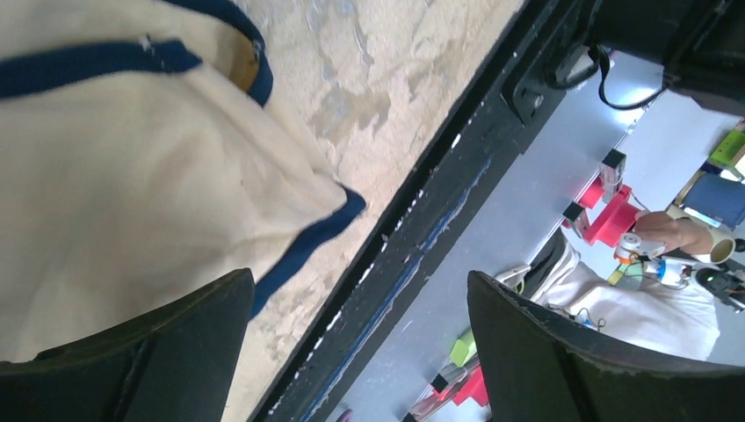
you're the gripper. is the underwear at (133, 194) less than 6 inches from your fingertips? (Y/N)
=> Y
